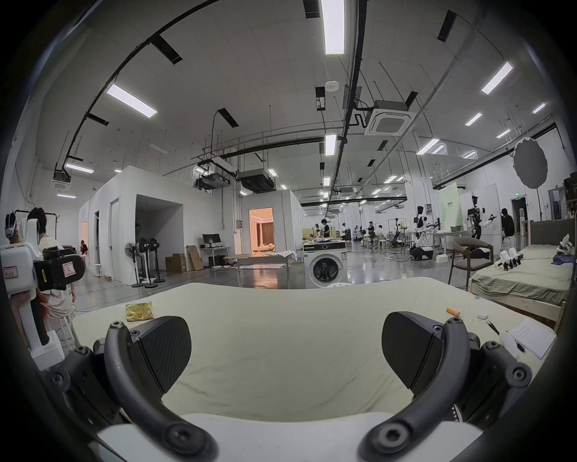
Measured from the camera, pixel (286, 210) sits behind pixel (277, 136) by 1.11 m.
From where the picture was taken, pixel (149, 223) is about 5.38 m away.
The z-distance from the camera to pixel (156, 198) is 4.16 m.
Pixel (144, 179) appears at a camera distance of 3.67 m.
